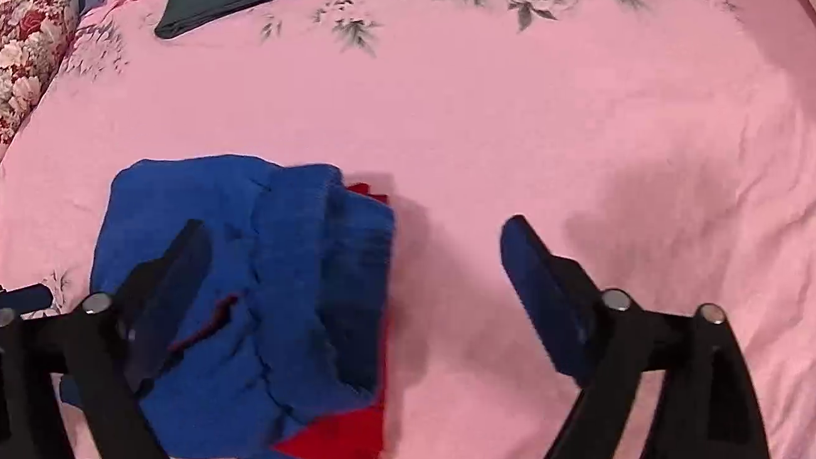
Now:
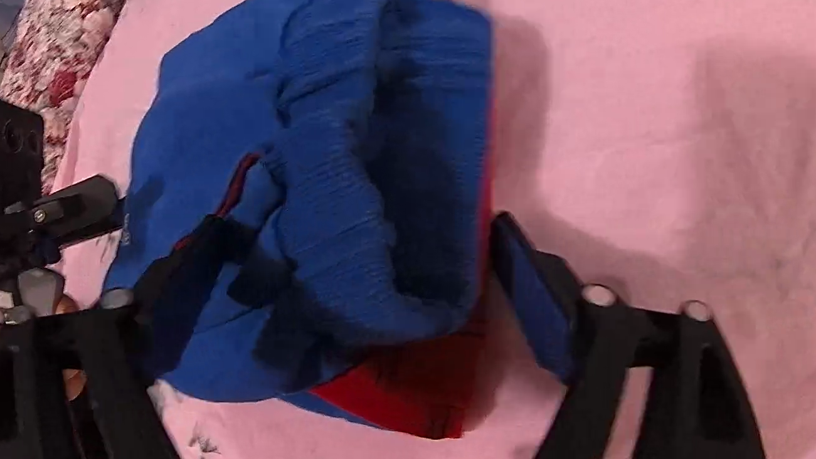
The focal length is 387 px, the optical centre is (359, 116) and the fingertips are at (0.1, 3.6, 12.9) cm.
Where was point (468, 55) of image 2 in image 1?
[380, 242]
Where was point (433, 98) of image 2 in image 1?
[355, 269]
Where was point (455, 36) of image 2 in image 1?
[372, 228]
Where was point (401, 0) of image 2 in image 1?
[335, 197]
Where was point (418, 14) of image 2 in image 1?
[346, 207]
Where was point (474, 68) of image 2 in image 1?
[383, 251]
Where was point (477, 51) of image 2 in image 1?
[386, 238]
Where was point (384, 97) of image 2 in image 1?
[324, 268]
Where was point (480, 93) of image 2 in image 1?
[380, 268]
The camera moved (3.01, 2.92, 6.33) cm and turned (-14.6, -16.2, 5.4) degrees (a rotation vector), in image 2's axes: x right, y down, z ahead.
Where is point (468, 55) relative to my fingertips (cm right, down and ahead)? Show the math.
Same point in image 1: (380, 242)
Lens distortion: too large to triangulate
Depth: about 11.7 cm
Right of the camera = (x - centre x) * depth / focal length = (468 - 359) * 11.7 / 387 = 3.3 cm
Down from the camera = (y - centre y) * depth / focal length = (55 - 116) * 11.7 / 387 = -1.8 cm
Offset = (right, down, depth) - fingertips = (3.3, -1.8, 11.7) - (0.1, 3.6, 12.9) = (3.2, -5.4, -1.2) cm
Would the fingertips close on that exact spot? no
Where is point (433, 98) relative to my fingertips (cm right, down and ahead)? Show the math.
Same point in image 1: (355, 269)
Lens distortion: too large to triangulate
Depth: about 11.4 cm
Right of the camera = (x - centre x) * depth / focal length = (433 - 359) * 11.4 / 387 = 2.2 cm
Down from the camera = (y - centre y) * depth / focal length = (98 - 116) * 11.4 / 387 = -0.5 cm
Offset = (right, down, depth) - fingertips = (2.2, -0.5, 11.4) - (0.1, 3.6, 12.9) = (2.1, -4.1, -1.5) cm
Would the fingertips close on that exact spot? no
